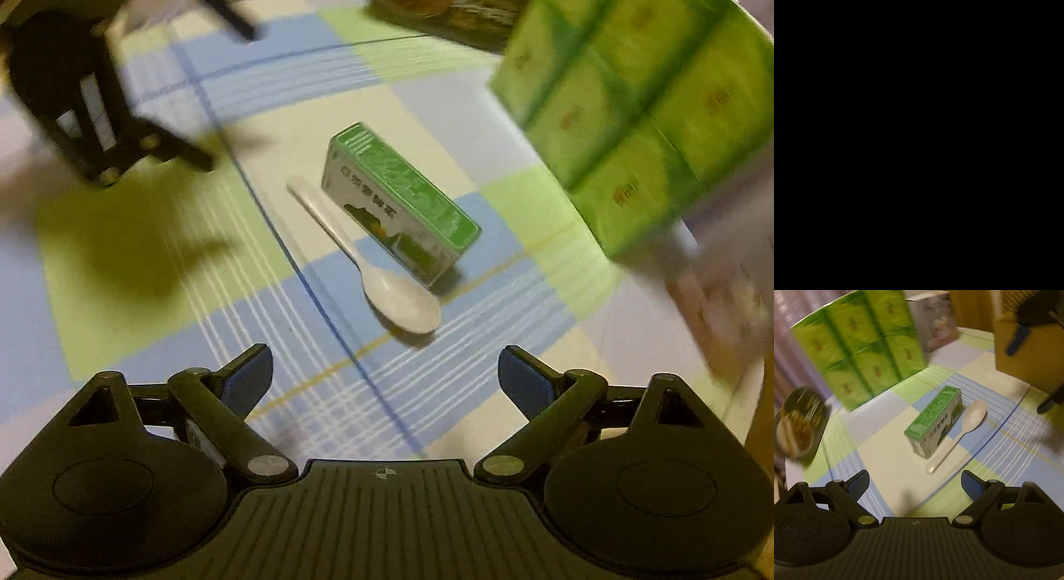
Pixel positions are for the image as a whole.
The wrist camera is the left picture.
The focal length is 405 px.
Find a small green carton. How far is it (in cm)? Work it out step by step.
Position in the image: (397, 200)
Edge pixels: (328, 144), (458, 261)
Apparent size = √((458 - 328)² + (261 - 144)²) = 175 px
Actual size ≈ 11.2 cm
Depth = focal length · actual size / apparent size = 405 · 11.2 / 175 = 25.9 cm
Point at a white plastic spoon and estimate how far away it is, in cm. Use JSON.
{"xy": [401, 301], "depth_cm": 25.2}
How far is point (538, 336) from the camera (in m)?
0.283
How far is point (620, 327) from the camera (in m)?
0.313
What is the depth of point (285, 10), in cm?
38.9
